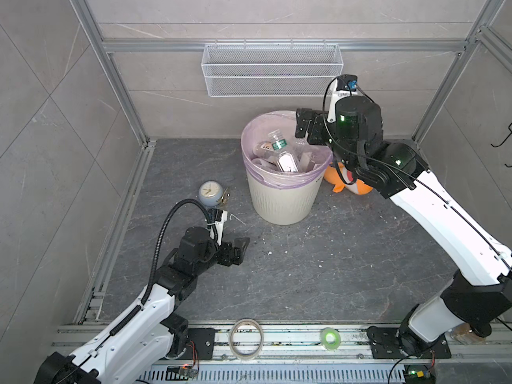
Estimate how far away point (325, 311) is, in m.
0.808
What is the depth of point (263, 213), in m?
0.989
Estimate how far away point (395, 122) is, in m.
1.205
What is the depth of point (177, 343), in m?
0.656
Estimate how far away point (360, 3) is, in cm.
84.6
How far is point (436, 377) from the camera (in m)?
0.713
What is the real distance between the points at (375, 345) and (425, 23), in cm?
94.4
